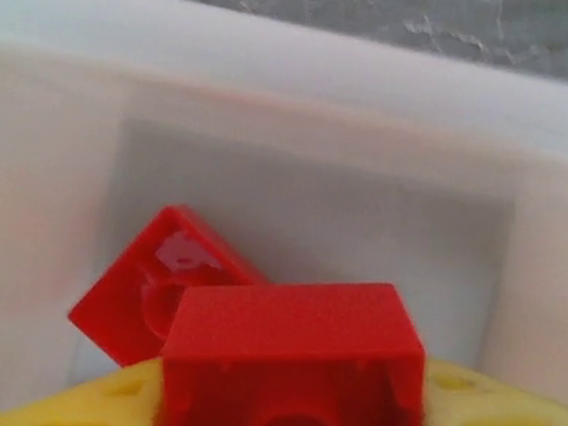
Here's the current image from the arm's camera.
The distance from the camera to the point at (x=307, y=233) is 14.0 centimetres.
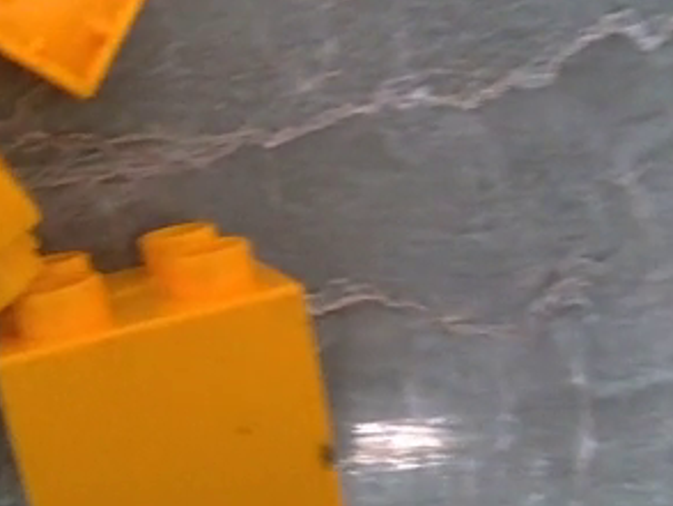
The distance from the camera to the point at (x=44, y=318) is 8.6 centimetres.
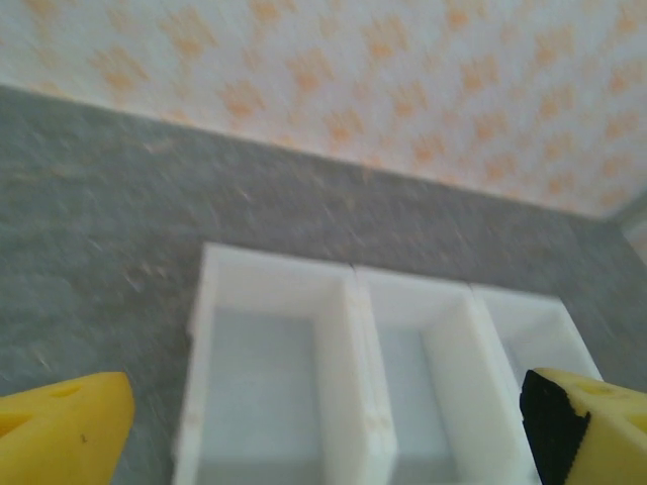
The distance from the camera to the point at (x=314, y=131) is 55.1 centimetres.
